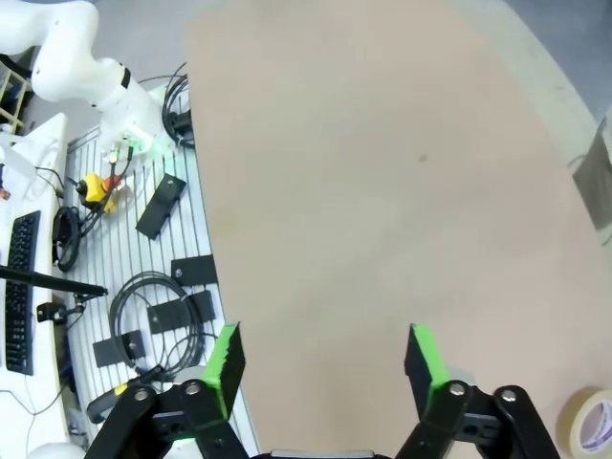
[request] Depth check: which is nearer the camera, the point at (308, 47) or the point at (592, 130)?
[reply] the point at (308, 47)
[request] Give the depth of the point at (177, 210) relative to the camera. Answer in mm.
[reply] 745 mm
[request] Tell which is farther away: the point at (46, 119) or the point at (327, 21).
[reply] the point at (46, 119)
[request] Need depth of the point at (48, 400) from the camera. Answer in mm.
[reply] 609 mm
